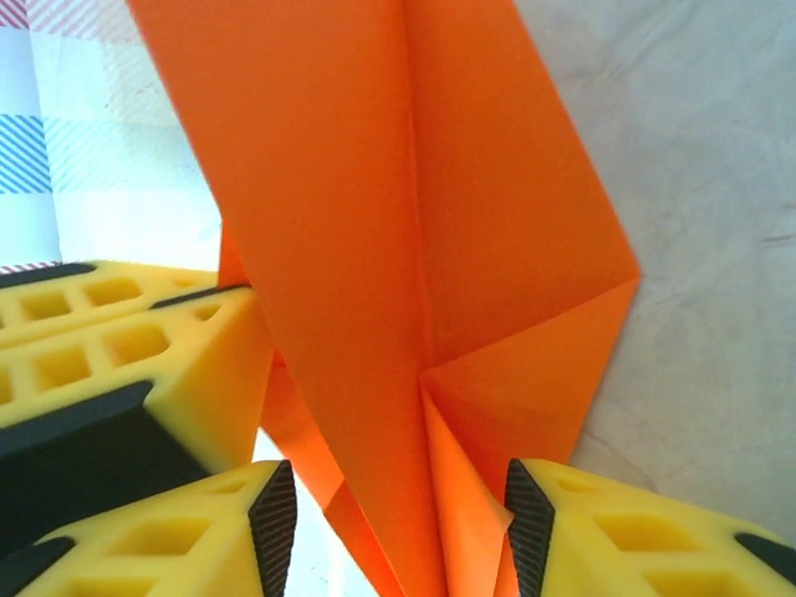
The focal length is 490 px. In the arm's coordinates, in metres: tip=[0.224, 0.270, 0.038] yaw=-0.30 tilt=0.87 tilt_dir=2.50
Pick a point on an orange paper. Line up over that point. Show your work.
Orange paper: pixel (438, 261)
Spot straight below the gripper: (455, 455)
Error right in the image: about -0.009 m
Error up in the image: about 0.040 m
Image right, in the arm's axes = (cos(yaw), sin(yaw)) = (cos(-0.30), sin(-0.30)) = (0.955, -0.296)
Image up, in the arm's axes = (-sin(yaw), cos(yaw)) = (0.296, 0.955)
Move = error right * image right + error up * image up = -0.009 * (0.955, -0.296) + 0.040 * (0.296, 0.955) = (0.003, 0.041) m
New position = tip + move = (0.224, 0.270) + (0.003, 0.041) = (0.227, 0.311) m
Length of the move = sqrt(0.003^2 + 0.041^2) = 0.041 m
Already lined up (within 0.02 m)? 0.041 >= 0.02, so no
